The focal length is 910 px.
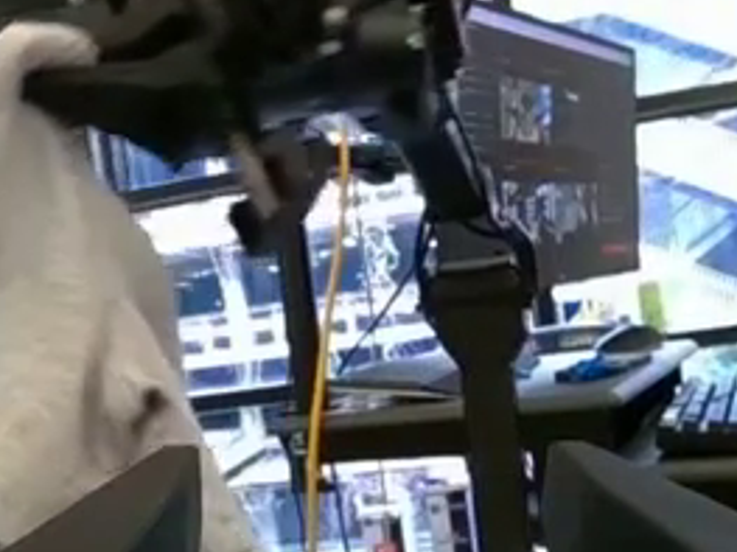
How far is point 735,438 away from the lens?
3.879 ft

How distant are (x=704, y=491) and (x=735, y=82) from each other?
2.261m

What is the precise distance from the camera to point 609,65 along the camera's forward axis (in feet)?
4.544

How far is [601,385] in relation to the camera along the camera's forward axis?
1.361 m

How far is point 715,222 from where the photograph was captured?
3.104 metres

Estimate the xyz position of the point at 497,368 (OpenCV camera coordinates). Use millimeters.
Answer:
(94, 70, 689)

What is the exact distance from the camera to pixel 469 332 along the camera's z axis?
692 mm

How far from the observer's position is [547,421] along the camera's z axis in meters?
1.241

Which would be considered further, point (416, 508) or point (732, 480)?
point (416, 508)

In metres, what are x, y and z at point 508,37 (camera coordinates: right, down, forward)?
(0.165, -0.286, 1.138)

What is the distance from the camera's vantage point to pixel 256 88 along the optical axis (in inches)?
16.36

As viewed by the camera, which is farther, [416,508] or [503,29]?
[416,508]

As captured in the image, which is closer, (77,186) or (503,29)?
(77,186)

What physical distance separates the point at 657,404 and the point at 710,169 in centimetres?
182.2

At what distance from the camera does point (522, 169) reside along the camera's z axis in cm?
116.9

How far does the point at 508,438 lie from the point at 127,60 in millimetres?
409

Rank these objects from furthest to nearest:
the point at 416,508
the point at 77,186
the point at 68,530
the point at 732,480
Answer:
1. the point at 416,508
2. the point at 732,480
3. the point at 77,186
4. the point at 68,530

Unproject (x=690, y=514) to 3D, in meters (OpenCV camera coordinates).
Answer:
(0.029, 0.022, 0.084)

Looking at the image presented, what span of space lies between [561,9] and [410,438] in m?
2.246

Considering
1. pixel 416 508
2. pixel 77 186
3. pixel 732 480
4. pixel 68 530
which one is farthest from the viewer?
pixel 416 508

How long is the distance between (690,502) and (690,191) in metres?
3.200

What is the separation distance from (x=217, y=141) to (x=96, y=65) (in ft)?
0.209

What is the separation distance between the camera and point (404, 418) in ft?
4.036
